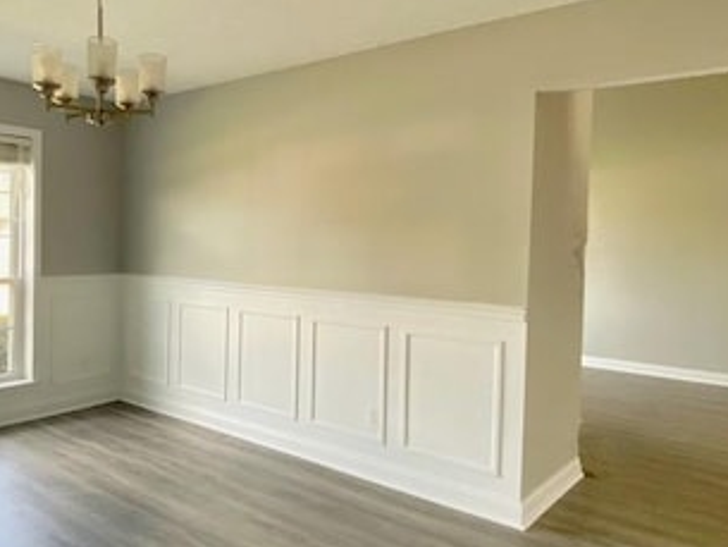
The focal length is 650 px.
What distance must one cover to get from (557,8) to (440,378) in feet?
6.32

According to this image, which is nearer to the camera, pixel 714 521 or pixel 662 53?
pixel 662 53

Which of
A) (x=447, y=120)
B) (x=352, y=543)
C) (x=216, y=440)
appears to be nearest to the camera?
(x=352, y=543)

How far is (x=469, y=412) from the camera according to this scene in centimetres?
357

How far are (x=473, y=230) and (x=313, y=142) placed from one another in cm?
121

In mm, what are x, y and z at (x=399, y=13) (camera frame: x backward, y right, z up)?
(-3245, 146, 1281)

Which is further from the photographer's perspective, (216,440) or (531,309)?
(216,440)

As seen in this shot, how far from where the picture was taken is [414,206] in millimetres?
3717

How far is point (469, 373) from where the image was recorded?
3566 mm

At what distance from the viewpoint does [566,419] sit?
395 cm

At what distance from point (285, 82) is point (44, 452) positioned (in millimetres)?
2870

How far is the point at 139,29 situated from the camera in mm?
3270

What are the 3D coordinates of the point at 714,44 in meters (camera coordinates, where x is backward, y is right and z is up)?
(-2.96, 1.39, 0.94)

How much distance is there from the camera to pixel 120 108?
2.52 m

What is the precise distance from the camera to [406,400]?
3.77 metres

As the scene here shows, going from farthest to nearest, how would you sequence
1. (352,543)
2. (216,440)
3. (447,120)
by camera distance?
(216,440)
(447,120)
(352,543)

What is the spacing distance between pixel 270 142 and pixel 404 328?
155 cm

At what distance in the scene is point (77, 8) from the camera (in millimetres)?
2914

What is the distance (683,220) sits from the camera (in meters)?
7.23

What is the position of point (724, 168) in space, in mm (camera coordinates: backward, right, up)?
(-7001, 3360, 1023)

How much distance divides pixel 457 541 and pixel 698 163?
538 cm

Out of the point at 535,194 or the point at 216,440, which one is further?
the point at 216,440

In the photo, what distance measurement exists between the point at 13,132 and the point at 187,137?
4.15 ft
